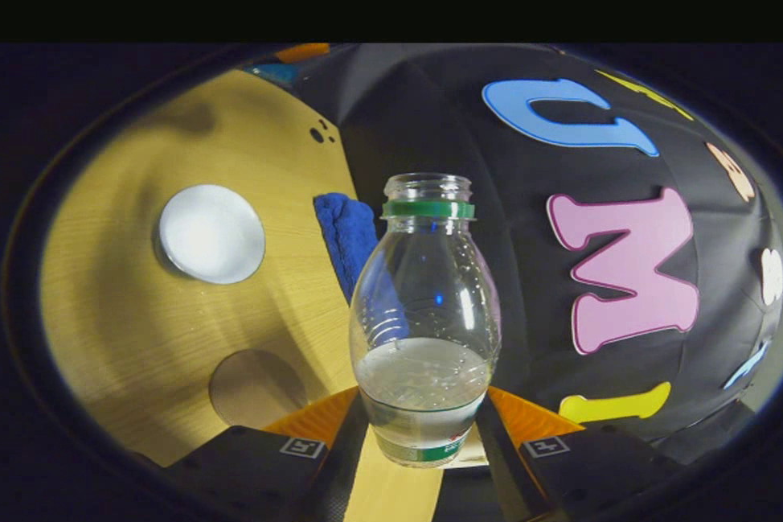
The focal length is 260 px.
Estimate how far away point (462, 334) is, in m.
0.089
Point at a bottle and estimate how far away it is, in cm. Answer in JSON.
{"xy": [425, 298], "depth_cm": 8.6}
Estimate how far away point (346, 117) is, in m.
0.383
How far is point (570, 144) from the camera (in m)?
0.334
